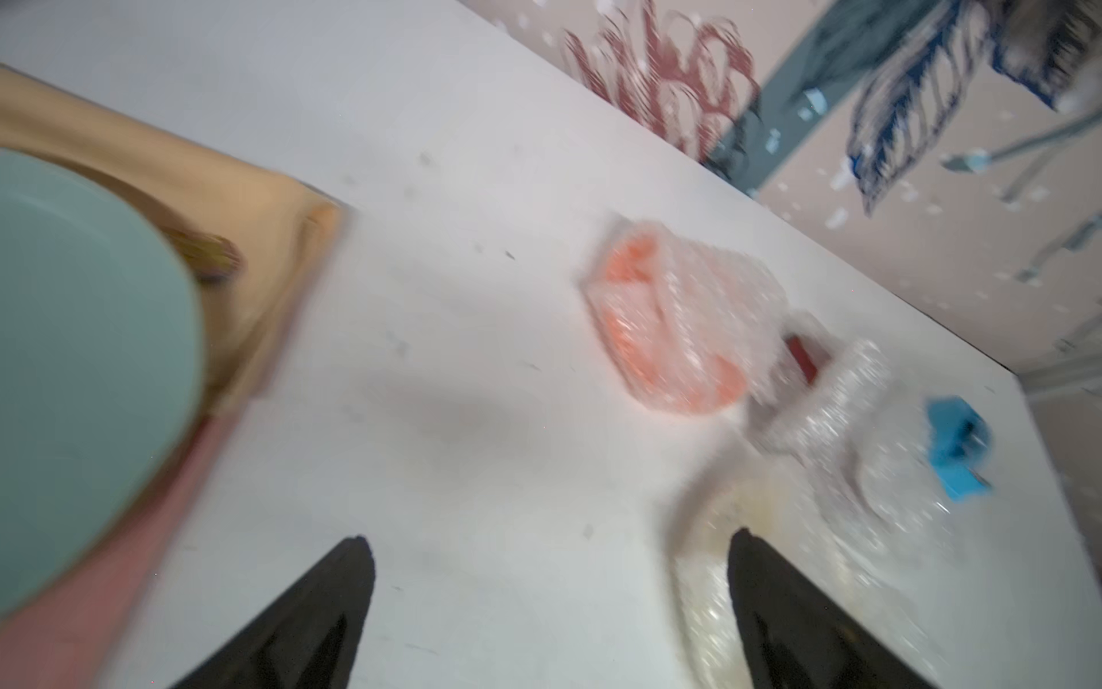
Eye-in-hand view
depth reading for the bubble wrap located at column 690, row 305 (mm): 274
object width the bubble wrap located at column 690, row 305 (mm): 162
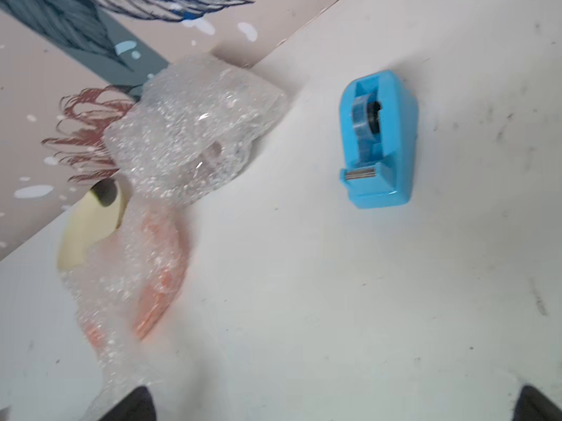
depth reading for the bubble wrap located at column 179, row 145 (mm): 382
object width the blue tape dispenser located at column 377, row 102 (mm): 60
